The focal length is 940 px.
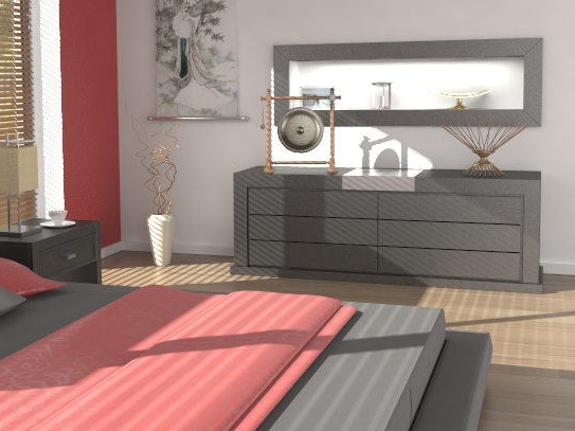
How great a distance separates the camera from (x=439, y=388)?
3.01 m

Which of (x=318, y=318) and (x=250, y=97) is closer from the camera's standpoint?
(x=318, y=318)

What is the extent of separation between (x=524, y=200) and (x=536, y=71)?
873mm

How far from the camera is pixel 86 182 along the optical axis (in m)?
5.87

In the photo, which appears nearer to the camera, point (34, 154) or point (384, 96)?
point (34, 154)

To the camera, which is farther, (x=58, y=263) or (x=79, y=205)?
(x=79, y=205)

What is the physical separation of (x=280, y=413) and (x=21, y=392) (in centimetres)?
68

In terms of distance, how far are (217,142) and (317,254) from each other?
115cm

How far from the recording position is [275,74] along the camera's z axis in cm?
594

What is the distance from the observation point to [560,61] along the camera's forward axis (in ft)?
18.1

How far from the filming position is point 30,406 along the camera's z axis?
2334 millimetres

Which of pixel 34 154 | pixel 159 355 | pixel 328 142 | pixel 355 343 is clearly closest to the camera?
pixel 159 355

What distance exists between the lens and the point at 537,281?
17.0ft

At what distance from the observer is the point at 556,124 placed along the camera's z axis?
5.58 m

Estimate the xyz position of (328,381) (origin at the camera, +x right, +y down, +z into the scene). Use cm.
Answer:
(11, 46, 266)

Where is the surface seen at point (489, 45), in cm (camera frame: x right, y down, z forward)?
(118, -100, 559)

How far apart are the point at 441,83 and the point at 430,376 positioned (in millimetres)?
3107

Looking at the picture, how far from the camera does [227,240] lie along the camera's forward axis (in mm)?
6204

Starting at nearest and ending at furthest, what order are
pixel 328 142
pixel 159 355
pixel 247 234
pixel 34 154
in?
pixel 159 355 < pixel 34 154 < pixel 247 234 < pixel 328 142

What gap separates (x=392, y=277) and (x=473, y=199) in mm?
624

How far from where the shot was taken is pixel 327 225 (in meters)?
5.43

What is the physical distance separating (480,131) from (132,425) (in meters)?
3.82

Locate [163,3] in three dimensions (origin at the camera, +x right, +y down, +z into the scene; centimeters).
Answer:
(-81, -139, 607)
